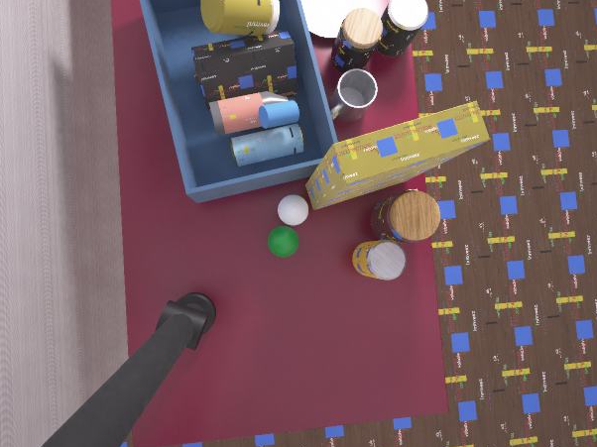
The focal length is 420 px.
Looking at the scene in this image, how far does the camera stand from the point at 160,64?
68.8 cm

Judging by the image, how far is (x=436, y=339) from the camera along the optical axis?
0.817m

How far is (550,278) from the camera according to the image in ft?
5.604

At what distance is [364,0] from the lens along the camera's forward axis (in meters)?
0.833

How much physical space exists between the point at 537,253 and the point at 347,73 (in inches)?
53.25

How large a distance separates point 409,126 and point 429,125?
27 mm

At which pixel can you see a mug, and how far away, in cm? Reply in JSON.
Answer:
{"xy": [354, 93], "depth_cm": 83.3}

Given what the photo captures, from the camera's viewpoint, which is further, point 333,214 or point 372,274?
point 333,214

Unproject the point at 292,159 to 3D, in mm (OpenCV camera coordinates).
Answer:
(-12, -124, 813)

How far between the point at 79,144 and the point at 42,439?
0.554m

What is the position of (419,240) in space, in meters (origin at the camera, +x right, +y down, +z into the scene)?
(0.204, 0.028, 0.711)

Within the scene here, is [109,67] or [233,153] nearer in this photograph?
[233,153]

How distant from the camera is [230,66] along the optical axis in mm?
721

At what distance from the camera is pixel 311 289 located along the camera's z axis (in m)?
0.802

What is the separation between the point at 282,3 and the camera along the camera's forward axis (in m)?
0.834

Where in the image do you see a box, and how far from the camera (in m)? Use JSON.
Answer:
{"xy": [246, 66], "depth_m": 0.728}

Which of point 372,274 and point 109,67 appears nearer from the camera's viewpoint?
point 372,274

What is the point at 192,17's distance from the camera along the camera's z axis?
81.5 cm

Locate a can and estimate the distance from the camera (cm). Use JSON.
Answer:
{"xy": [267, 145], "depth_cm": 75.8}

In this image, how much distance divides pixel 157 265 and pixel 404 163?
0.492m
